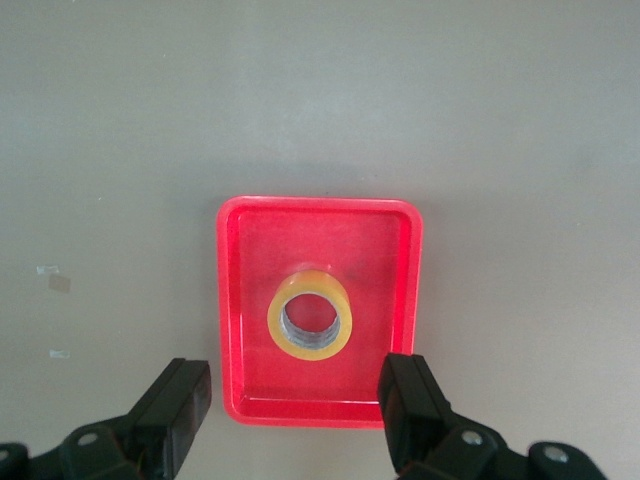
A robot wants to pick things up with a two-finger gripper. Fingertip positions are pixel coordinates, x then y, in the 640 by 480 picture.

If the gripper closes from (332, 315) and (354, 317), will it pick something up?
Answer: Yes

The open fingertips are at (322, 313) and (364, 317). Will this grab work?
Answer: Yes

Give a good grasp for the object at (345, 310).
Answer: [[263, 305], [292, 309]]

